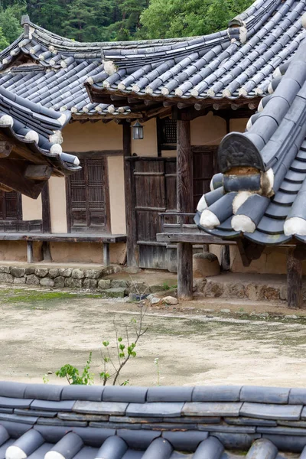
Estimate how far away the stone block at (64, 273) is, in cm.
1706.2
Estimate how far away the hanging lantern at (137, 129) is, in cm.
1521.9
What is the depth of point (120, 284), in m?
16.23
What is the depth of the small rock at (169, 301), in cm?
1445.3
